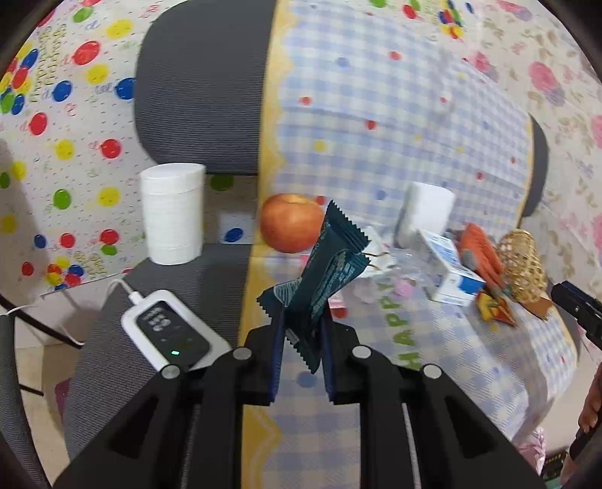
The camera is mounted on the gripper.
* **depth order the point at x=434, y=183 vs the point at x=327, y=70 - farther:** point at x=434, y=183
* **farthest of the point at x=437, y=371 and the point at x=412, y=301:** point at x=412, y=301
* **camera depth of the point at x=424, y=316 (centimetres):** 21.2
